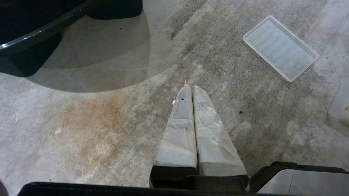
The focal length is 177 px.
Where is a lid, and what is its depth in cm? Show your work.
Location: (280, 47)
Edges: (256, 25), (305, 70)
Span in the image = √((305 − 256)² + (70 − 25)²) = 67 px
True span ≈ 27.2 cm
Distance = focal length × true span / span in the image = 177 × 27.2 / 67 = 71.9 cm
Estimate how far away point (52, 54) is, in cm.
73.5
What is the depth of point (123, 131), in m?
0.646
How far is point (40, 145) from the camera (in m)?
0.638
